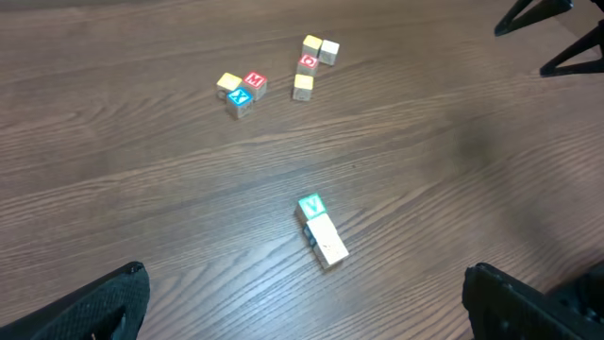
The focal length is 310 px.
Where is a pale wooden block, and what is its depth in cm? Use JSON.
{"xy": [240, 98], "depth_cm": 47.1}
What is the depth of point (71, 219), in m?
0.37
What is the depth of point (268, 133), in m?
0.48
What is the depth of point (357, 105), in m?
0.55
